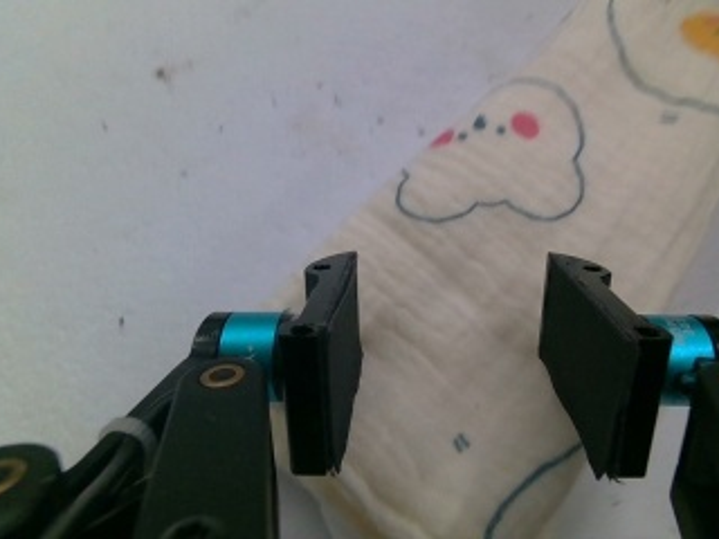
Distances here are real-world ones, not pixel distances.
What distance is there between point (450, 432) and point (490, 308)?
1.1 inches.
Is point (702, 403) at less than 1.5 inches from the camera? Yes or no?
No.
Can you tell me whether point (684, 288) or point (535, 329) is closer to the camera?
Point (535, 329).
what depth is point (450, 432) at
3.6 inches.
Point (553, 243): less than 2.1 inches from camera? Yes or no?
No.
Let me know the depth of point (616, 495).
4.3 inches.
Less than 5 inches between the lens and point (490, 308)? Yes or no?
Yes.
